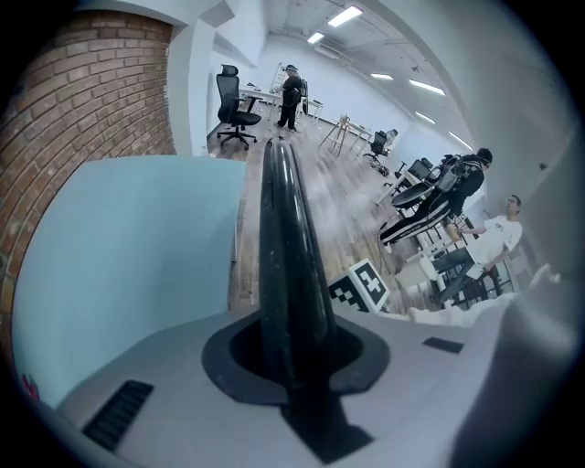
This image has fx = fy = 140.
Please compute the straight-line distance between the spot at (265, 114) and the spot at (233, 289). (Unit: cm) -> Around 475.0 cm.
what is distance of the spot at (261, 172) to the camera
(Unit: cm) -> It's 165.5 cm away.
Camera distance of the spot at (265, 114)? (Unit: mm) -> The camera is 3386 mm from the spot at (265, 114).
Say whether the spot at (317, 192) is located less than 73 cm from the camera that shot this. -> nope
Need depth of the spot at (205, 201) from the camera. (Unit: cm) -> I'd estimate 29.4 cm.
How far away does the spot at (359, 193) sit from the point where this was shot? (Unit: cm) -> The camera is 220.1 cm from the spot at (359, 193).
